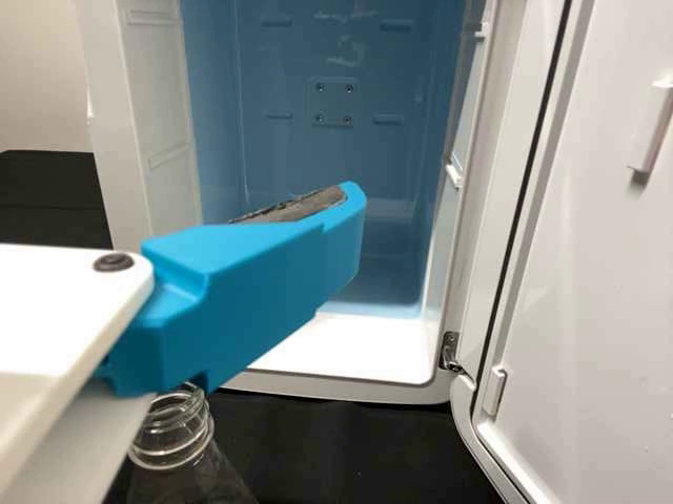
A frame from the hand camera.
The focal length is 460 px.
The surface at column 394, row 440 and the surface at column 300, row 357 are 0.098 meters apart.
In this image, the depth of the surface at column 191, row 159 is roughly 0.380 meters.
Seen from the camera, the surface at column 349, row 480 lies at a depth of 0.311 meters.
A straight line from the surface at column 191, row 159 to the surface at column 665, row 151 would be 0.319 meters long.
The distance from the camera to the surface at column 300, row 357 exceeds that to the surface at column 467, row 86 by 0.083 meters.
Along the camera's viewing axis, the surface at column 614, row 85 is 0.197 meters out.
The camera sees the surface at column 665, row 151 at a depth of 0.180 meters.
